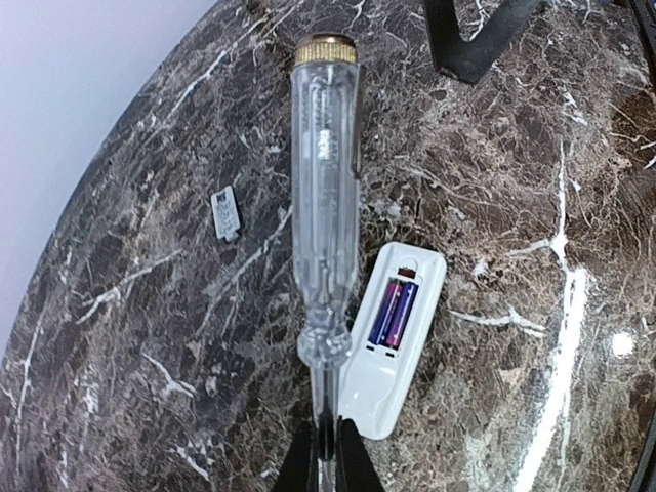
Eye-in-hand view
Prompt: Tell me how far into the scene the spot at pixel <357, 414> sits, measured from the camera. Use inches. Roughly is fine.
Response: 8 inches

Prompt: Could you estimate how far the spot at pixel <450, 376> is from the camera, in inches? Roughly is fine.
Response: 8 inches

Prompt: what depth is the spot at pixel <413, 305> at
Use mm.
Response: 220 millimetres

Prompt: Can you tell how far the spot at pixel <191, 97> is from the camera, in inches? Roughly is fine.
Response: 17 inches

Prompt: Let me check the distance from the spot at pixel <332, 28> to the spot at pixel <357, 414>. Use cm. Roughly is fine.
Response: 43 centimetres

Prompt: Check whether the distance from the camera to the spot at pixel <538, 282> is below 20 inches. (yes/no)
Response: Yes

